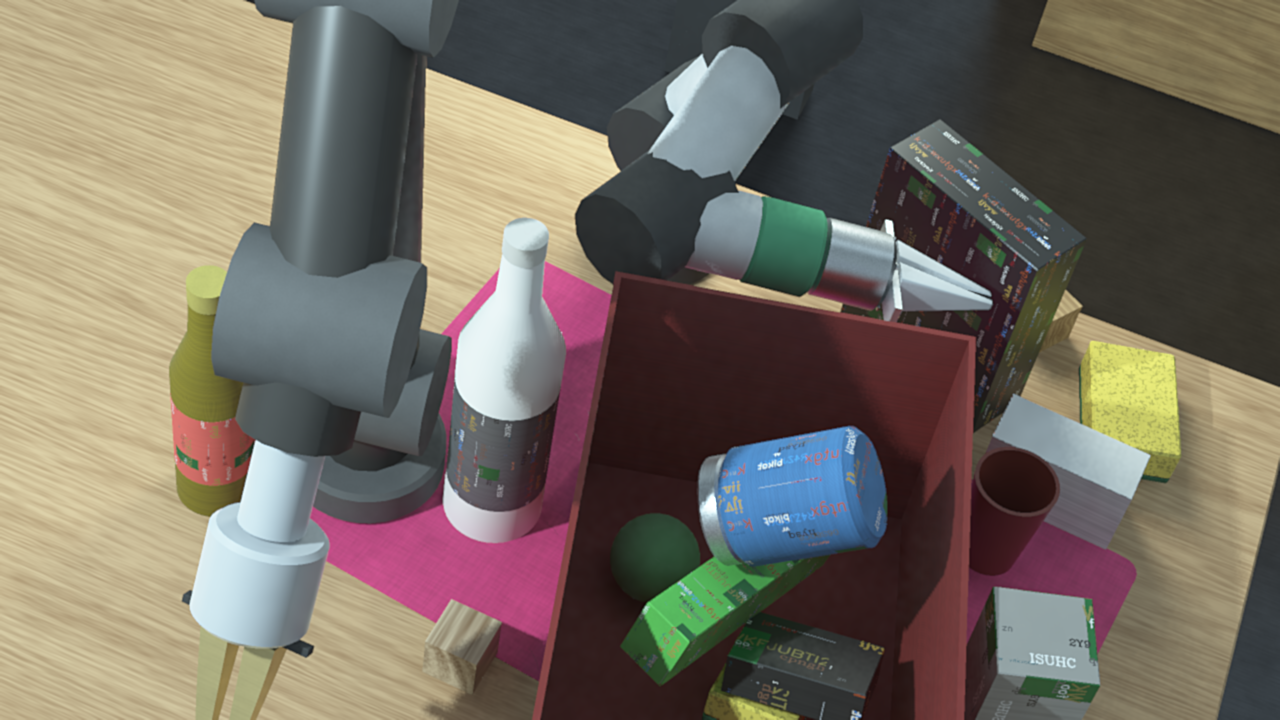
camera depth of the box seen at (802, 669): 4.6 ft.
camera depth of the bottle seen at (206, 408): 4.9 ft.
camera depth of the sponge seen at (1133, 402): 5.7 ft.
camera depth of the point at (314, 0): 3.8 ft.
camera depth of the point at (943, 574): 4.7 ft.
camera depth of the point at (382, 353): 3.8 ft.
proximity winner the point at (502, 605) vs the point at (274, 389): The point at (274, 389).
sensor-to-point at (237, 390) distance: 4.9 ft.
